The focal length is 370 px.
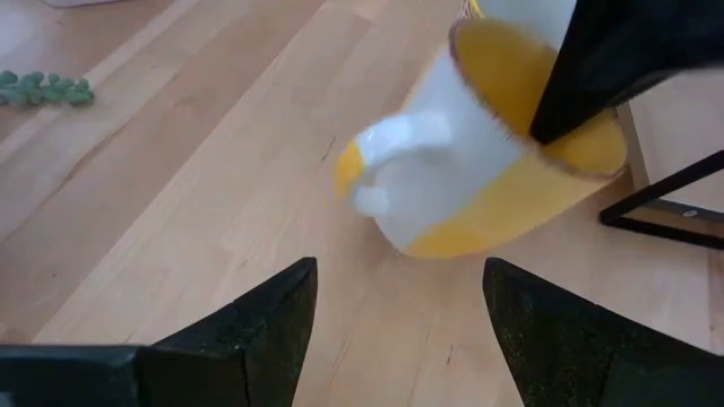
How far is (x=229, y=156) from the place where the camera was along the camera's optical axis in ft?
0.79

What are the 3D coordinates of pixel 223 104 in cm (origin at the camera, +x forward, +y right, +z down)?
(25.7, -9.9, -7.2)

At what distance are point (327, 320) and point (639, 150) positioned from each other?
249 millimetres

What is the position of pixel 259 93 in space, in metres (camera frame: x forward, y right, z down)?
(0.267, -0.077, -0.083)

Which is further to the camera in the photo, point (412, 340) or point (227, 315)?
point (412, 340)

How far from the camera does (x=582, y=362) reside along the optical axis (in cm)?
6.4

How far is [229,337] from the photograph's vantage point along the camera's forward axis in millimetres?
61

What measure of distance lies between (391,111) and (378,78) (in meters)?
0.03

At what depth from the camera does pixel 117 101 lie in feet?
0.79

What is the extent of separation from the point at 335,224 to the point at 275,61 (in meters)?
0.14

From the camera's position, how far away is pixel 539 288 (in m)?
0.08

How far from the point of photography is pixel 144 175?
0.22m

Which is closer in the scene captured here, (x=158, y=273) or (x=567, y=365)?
(x=567, y=365)

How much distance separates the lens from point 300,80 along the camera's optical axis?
28.1cm

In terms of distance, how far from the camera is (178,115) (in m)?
0.24

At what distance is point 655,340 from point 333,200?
0.20m

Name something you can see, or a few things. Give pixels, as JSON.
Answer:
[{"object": "orange-yellow mug", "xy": [487, 147]}, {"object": "white handle", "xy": [387, 135]}]

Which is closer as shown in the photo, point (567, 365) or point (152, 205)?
point (567, 365)
